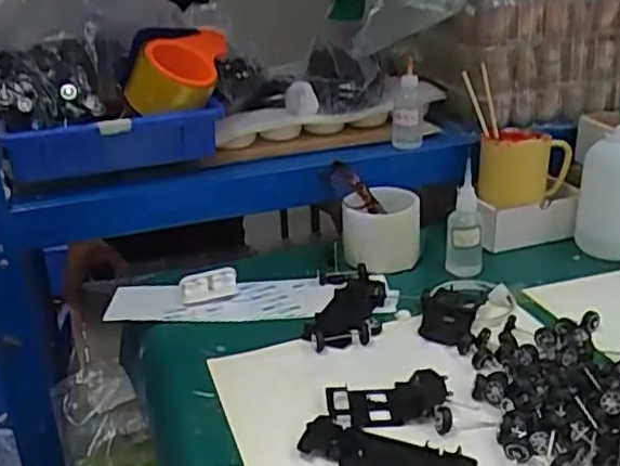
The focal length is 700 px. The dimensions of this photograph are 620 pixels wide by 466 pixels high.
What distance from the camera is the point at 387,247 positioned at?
75.8 centimetres

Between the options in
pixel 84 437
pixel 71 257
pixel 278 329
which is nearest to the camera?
pixel 278 329

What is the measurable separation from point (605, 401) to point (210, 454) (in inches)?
11.91

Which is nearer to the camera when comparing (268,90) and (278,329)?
(278,329)

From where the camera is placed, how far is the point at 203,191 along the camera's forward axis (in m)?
0.78

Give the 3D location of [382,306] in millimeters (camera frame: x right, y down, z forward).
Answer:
(73, 74, 704)

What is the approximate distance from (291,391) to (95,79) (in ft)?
1.53

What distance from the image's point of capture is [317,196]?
836 millimetres

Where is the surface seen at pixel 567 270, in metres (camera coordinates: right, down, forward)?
(0.283, 0.041, 0.775)

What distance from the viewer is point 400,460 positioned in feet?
1.67

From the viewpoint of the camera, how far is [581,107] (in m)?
0.91

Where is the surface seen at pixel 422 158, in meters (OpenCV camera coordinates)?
(0.138, -0.091, 0.860)

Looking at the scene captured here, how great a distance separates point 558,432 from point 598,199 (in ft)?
1.16

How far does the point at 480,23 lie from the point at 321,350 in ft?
1.46

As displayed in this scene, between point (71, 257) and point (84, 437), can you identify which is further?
point (71, 257)

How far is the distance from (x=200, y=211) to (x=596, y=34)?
534 millimetres

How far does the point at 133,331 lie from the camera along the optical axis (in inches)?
28.01

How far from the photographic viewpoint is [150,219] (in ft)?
2.56

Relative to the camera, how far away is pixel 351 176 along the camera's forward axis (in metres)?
0.82

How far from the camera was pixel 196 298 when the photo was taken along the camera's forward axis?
2.398 feet

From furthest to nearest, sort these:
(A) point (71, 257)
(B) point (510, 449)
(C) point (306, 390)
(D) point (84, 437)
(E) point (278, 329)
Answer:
(A) point (71, 257) → (D) point (84, 437) → (E) point (278, 329) → (C) point (306, 390) → (B) point (510, 449)

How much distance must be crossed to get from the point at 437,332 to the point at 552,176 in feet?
0.95

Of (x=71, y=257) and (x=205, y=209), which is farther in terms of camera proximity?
(x=71, y=257)
